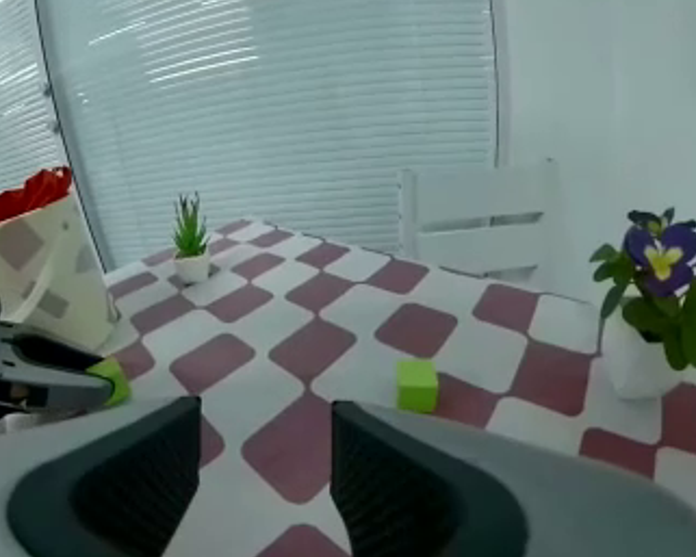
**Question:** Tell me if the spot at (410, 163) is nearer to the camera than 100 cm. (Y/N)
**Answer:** Y

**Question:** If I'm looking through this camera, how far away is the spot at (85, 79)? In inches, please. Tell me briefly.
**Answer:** The z-distance from the camera to the spot at (85, 79) is 22.1 in.

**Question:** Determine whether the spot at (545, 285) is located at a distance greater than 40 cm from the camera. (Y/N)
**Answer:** Y

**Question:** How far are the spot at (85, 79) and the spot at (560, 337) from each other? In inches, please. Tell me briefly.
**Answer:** Between the spot at (85, 79) and the spot at (560, 337), the distance is 41.9 in.

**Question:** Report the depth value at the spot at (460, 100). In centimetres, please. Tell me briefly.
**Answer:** The spot at (460, 100) has a depth from the camera of 64.7 cm.

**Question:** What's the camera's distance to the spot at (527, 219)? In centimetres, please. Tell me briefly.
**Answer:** The spot at (527, 219) is at a depth of 73.7 cm.

